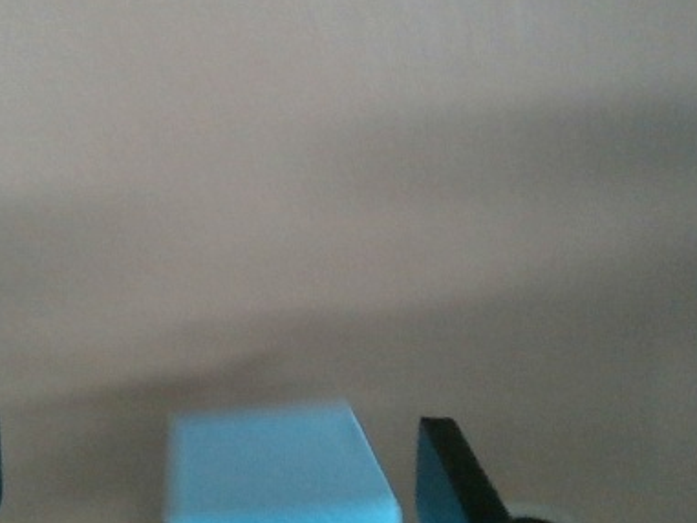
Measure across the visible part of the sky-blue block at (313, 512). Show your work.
Actual size ≈ 5.9 cm
Edge pixels: (165, 512), (401, 512)
Size in the image = 401 − 165 = 236 px
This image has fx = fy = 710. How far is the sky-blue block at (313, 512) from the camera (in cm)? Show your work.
Distance from the camera = focal length × actual size ÷ size in the image = 710 × 5.9 ÷ 236 = 17.8 cm
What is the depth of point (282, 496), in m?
0.180
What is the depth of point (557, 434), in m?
0.239
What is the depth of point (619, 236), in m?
0.233
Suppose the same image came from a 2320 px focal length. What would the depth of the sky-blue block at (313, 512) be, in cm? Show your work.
Distance from the camera = focal length × actual size ÷ size in the image = 2320 × 5.9 ÷ 236 = 58.0 cm
